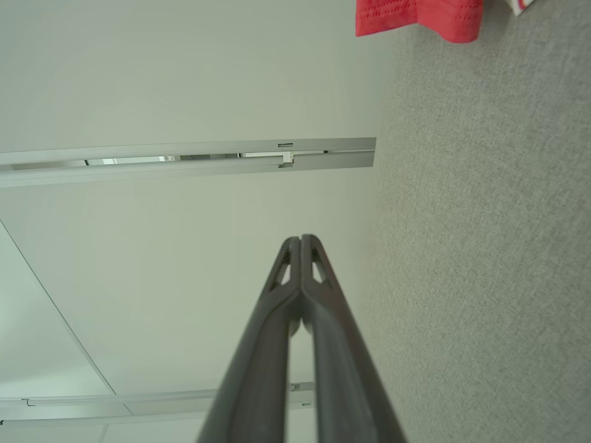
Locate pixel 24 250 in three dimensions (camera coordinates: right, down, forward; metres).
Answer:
(-0.738, 0.080, 0.801)

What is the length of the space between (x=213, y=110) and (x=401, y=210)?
51.2 cm

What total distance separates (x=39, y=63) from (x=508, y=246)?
2.732ft

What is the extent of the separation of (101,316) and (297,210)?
0.721 metres

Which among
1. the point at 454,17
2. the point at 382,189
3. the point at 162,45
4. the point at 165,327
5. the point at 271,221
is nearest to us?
the point at 454,17

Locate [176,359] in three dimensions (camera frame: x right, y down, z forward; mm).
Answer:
(-432, 502, 1099)

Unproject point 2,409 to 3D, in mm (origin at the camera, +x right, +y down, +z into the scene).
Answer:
(-1262, 811, 1229)

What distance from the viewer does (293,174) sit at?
2.482ft

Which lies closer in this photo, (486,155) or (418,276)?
(486,155)

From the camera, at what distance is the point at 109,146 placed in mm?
676

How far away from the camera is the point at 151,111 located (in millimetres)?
657

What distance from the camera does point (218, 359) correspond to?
1.116 m

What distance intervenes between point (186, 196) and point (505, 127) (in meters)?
0.704

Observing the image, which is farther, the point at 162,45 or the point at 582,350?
the point at 162,45

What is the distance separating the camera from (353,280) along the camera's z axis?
0.966 meters

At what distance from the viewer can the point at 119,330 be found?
995mm

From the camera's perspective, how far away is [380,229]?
1.278ft

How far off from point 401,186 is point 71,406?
1.618 metres

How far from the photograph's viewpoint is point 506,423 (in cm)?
18.1

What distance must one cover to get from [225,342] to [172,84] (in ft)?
2.743

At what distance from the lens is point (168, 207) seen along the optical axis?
2.513ft

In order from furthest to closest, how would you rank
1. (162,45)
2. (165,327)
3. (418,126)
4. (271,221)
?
(165,327) → (271,221) → (162,45) → (418,126)

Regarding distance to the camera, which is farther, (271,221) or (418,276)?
(271,221)
